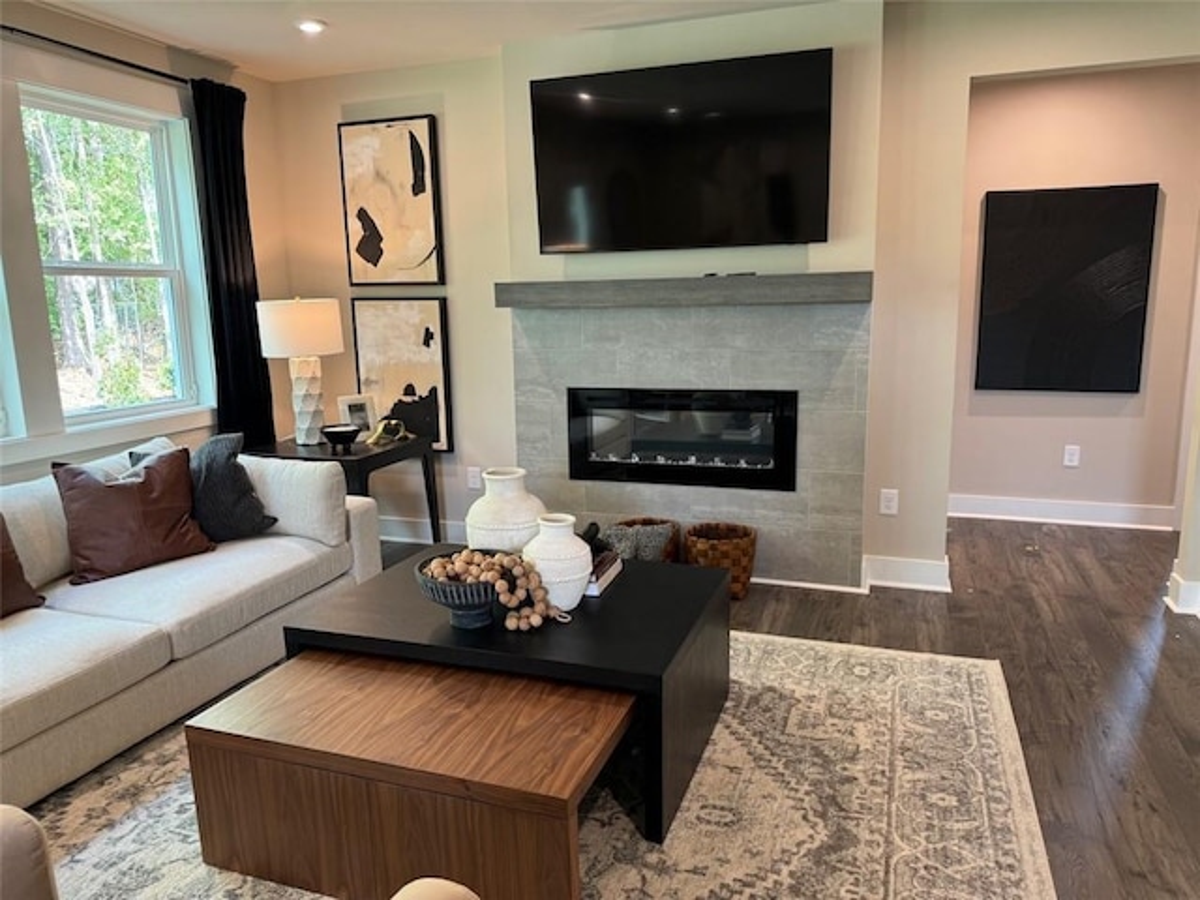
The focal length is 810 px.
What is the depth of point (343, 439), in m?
3.863
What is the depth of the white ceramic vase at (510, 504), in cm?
230.5
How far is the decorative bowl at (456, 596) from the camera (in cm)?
208.0
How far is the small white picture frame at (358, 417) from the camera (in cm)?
415.2
